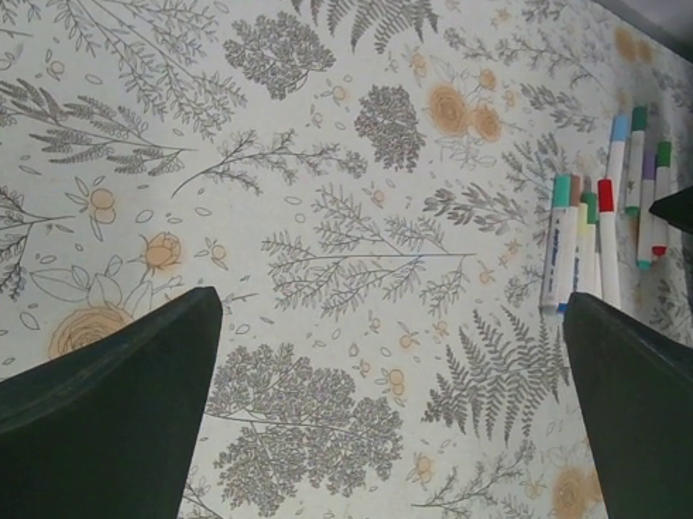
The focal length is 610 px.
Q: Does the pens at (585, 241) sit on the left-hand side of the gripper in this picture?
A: no
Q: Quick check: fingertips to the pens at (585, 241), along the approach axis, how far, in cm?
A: 24.2 centimetres
